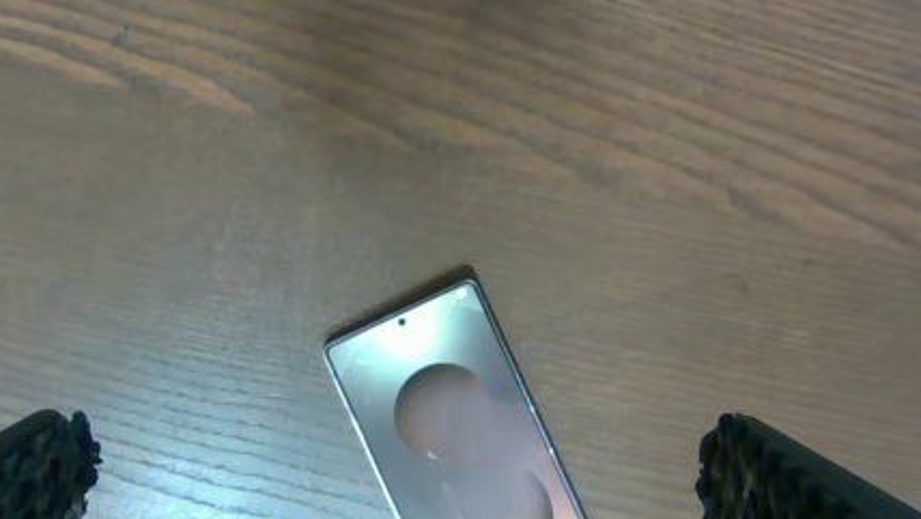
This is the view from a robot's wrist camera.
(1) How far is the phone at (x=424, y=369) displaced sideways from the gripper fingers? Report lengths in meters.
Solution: 0.012 m to the right
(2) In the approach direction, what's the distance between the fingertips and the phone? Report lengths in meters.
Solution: roughly 0.191 m
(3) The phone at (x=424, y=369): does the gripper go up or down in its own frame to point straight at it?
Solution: down
